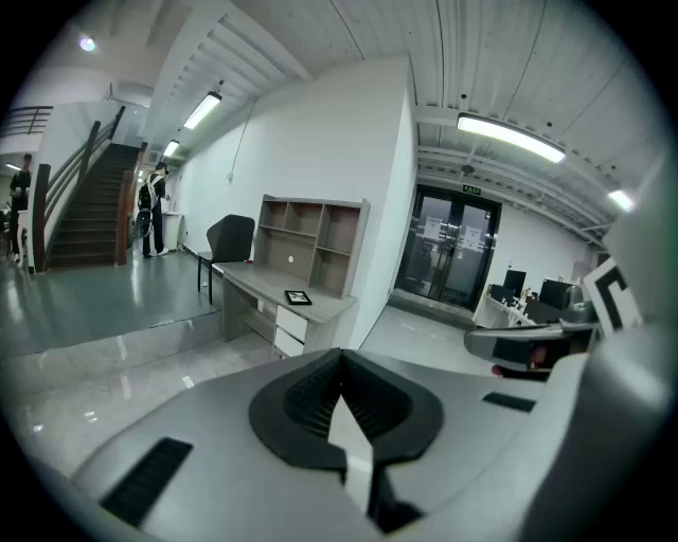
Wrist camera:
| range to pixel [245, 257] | 4.5 ft |
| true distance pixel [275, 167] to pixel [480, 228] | 12.7 ft |
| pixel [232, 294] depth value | 3.8 ft |
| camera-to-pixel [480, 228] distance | 8.9 ft |
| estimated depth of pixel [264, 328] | 3.9 ft |
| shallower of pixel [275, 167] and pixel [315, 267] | Pixel [315, 267] |
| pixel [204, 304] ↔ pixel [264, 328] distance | 2.1 ft |
